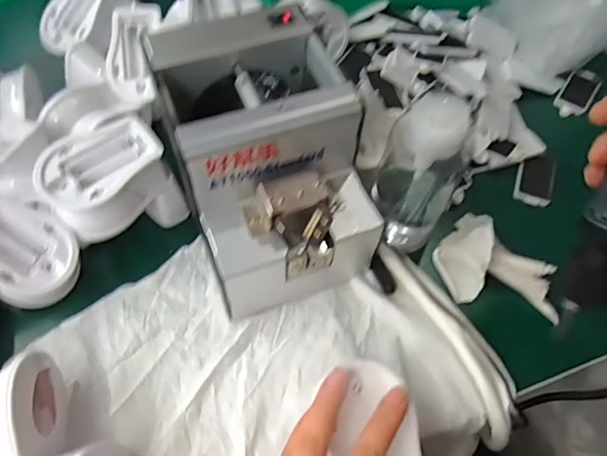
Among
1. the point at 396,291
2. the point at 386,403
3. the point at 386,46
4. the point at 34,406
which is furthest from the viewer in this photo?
the point at 386,46

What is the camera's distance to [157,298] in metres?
0.39

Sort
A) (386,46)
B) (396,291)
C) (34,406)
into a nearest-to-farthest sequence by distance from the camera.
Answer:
(34,406) → (396,291) → (386,46)

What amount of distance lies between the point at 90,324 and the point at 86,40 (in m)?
0.28

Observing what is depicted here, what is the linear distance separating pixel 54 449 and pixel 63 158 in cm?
21.0

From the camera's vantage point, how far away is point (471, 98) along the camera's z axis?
471 millimetres

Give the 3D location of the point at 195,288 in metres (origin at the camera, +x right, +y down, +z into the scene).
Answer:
(-0.091, 0.051, 0.390)

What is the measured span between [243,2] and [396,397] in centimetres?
41.0

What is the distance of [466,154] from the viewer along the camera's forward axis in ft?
1.52

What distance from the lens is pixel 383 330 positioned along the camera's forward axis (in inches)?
15.00

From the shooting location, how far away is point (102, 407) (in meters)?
0.34

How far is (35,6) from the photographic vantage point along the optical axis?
495 millimetres

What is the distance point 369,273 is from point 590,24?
1.213ft

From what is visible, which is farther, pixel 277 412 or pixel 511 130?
pixel 511 130

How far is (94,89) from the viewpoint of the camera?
443 millimetres

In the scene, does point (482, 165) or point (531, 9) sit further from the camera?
point (531, 9)

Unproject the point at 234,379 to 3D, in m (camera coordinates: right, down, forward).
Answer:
(-0.052, 0.116, 0.355)

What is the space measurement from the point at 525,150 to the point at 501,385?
0.23 meters

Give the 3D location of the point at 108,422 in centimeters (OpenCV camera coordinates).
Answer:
(-14.3, 14.3, 33.7)

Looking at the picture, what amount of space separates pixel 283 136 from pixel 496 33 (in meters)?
0.35

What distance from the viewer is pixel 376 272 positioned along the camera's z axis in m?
0.40

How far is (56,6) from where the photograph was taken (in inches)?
18.69

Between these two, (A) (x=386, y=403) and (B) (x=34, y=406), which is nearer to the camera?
(A) (x=386, y=403)
